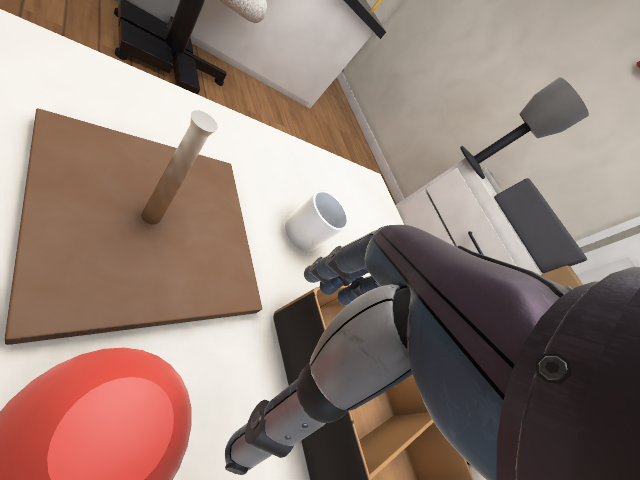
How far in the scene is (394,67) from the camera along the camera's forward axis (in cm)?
315.0

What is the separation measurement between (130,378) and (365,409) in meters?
0.402

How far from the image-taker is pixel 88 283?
0.250 metres

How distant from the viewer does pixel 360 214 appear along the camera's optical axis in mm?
687

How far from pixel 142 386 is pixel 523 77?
10.136ft

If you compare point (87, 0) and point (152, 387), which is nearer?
point (152, 387)

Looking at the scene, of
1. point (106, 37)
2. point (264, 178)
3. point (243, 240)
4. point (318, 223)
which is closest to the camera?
point (243, 240)

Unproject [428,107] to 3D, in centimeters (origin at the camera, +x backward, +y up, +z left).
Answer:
(-282.9, 133.5, -109.3)

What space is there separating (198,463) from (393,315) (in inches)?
11.21

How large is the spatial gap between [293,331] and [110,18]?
80.70 inches

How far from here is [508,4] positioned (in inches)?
94.09

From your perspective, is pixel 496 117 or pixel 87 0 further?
pixel 496 117

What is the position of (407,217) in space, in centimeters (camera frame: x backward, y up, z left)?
(-203.7, 16.3, -63.5)

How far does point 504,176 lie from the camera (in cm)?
231.6

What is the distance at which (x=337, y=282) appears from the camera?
0.181 m

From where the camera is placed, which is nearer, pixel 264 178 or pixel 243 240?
pixel 243 240

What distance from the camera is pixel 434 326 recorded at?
0.198ft

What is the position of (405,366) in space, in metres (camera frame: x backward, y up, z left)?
(-0.073, -0.033, -0.022)

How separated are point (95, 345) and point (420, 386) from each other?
11.40 inches

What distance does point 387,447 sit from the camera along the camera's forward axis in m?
0.313

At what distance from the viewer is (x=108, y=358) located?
0.087m

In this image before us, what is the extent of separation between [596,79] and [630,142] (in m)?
0.515

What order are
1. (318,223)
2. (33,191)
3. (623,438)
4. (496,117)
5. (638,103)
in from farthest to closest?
(496,117), (638,103), (318,223), (33,191), (623,438)
